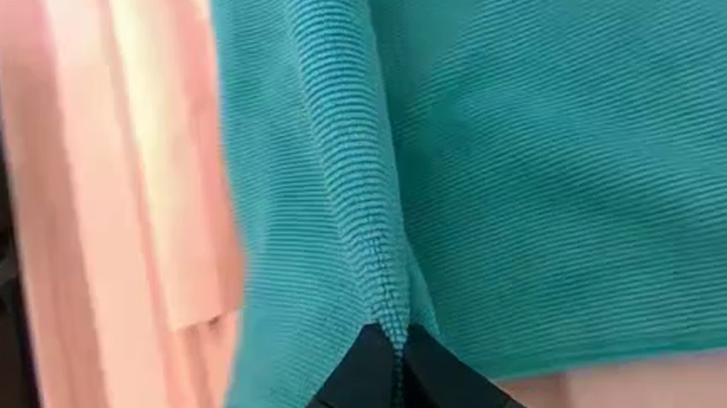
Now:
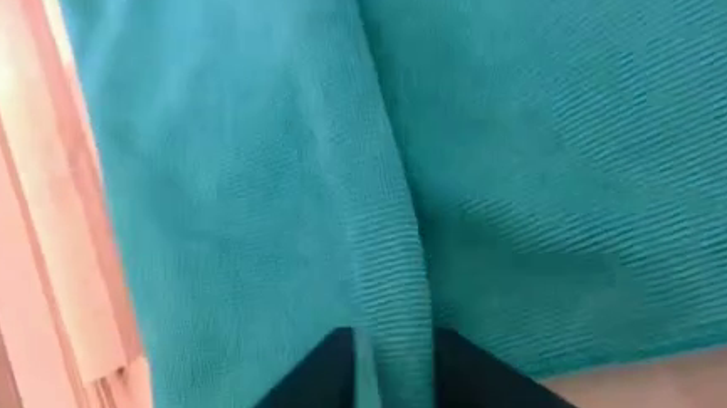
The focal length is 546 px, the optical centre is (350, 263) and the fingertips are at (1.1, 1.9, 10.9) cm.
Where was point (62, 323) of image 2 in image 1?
[157, 271]
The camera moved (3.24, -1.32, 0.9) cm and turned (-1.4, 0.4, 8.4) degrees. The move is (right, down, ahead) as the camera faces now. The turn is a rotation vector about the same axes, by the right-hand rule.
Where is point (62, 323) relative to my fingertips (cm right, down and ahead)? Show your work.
Same point in image 1: (157, 271)
Lens distortion: small
Corrected for the turn = (157, 271) rotated by (1.4, -0.4, -8.4) degrees = (155, 286)
Disparity in x = 155 − 62 = 93 px
Pixels from centre = 155 − 350 = -195 px
Depth = (focal length × move right − pixels from centre × move ahead) ÷ disparity = (546 × 3.24 − (-195) × 0.9) ÷ 93 = (1769.04 − (-175.5)) ÷ 93 = 1944.54 ÷ 93 = 20.9 cm
Right of the camera = (x − centre x) × depth ÷ focal length = (62 − 350) × 20.9 ÷ 546 = -11.0 cm
Down from the camera = (y − centre y) × depth ÷ focal length = (323 − 263) × 20.9 ÷ 546 = 2.3 cm
From the fingertips = (right, down, depth) − fingertips = (-11.0, 2.3, 20.9) − (1.1, 1.9, 10.9) = (-12.1, 0.4, 10.0) cm
Would closing now pinch that exact spot? no
